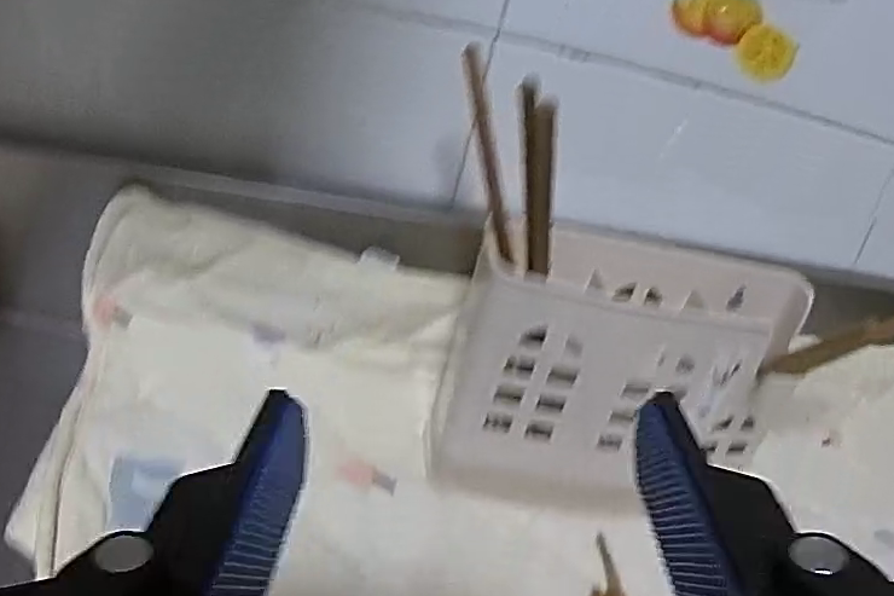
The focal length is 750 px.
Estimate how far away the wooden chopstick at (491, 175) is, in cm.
38.2
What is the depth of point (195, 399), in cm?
39.2
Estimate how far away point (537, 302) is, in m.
0.35
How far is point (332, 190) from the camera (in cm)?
45.6
